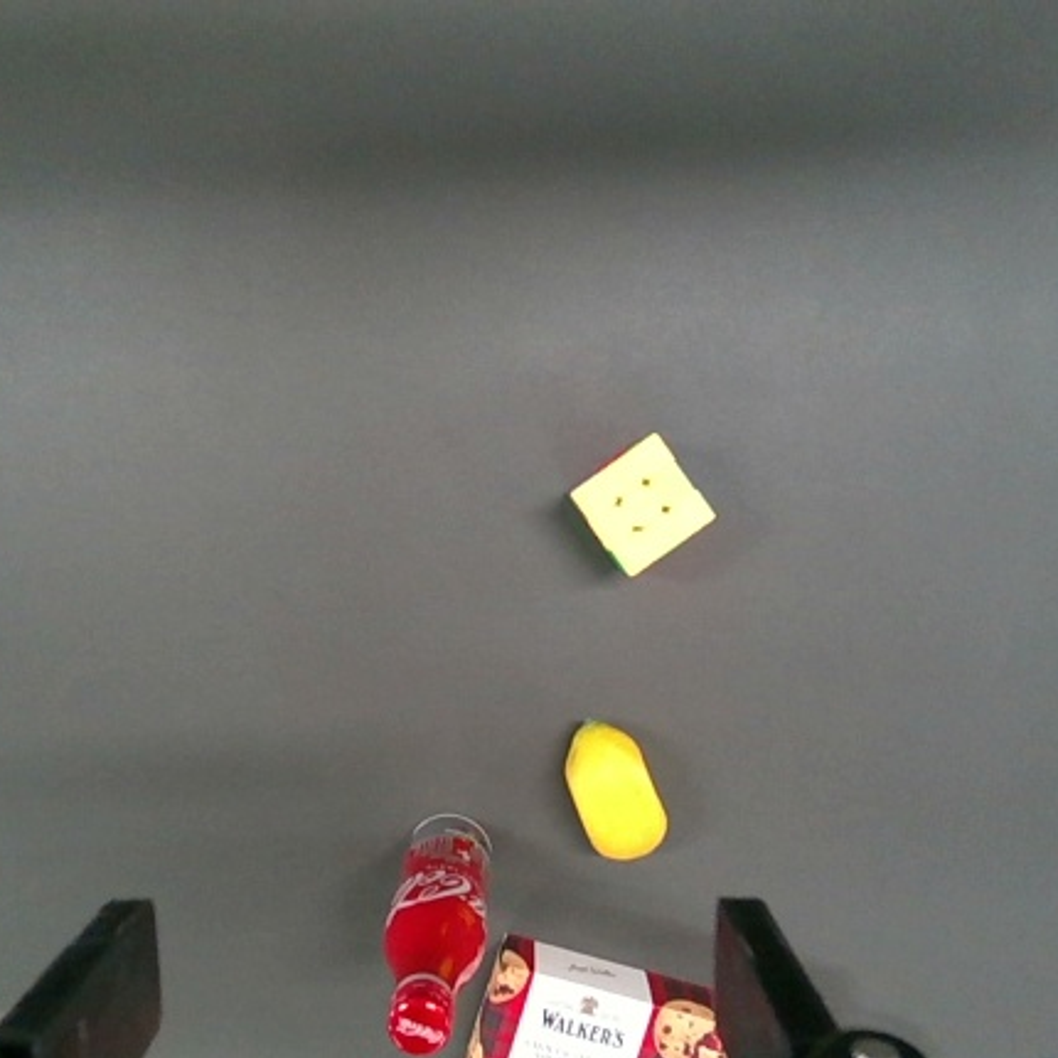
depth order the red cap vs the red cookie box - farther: The red cookie box.
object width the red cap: 0.028 m.
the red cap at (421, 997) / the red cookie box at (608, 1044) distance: 0.197 m.
